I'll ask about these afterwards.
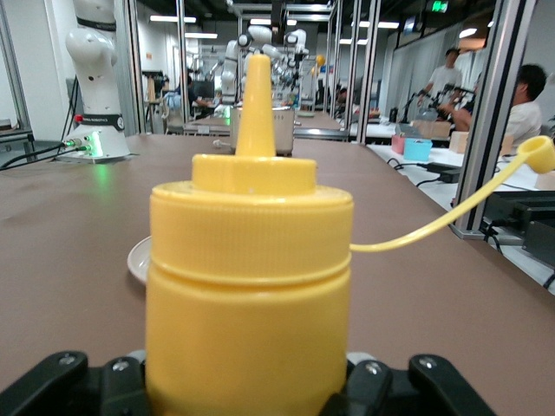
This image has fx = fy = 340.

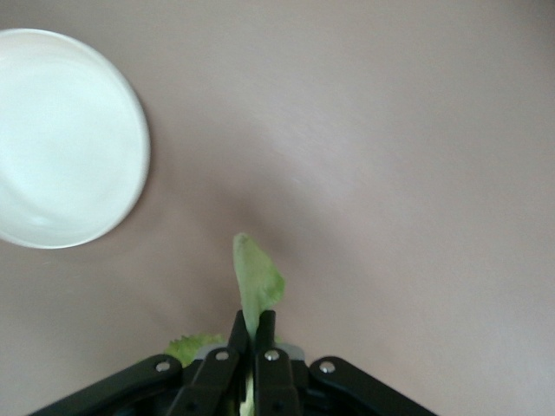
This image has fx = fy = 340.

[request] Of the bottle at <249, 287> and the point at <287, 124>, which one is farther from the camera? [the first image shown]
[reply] point at <287, 124>
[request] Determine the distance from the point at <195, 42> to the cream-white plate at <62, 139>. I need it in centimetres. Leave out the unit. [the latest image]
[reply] 16.0
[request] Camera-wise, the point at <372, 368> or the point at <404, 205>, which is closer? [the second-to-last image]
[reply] point at <372, 368>
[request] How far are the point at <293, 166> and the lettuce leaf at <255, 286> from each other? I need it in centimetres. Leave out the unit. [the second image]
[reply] 19.5
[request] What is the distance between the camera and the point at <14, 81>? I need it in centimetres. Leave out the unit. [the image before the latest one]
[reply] 169.1
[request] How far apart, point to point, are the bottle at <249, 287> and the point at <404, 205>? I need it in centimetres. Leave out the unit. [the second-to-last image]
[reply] 74.0
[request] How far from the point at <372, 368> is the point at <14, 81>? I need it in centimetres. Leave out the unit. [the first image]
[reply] 221.5
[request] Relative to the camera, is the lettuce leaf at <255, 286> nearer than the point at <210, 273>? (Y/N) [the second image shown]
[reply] Y
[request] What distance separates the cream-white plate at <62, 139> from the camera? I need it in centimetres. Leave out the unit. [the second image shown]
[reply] 32.5
